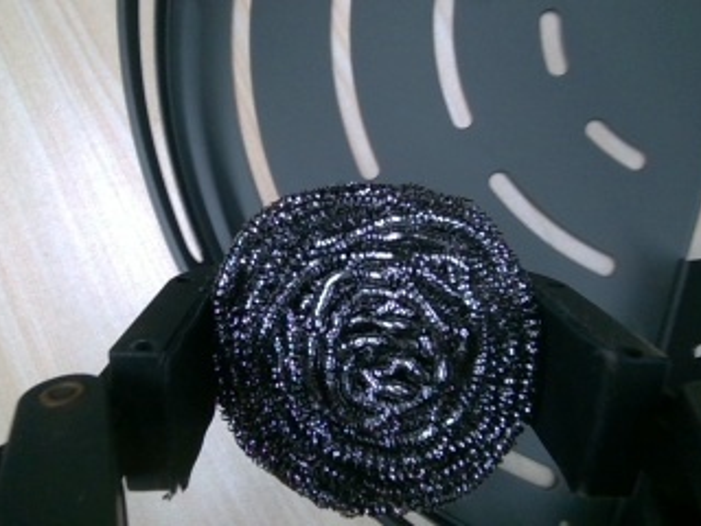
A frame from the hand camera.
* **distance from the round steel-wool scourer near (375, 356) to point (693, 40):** 7.8 inches
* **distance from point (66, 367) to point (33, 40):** 5.4 inches
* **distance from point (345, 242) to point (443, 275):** 0.6 inches
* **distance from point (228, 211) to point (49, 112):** 3.5 inches
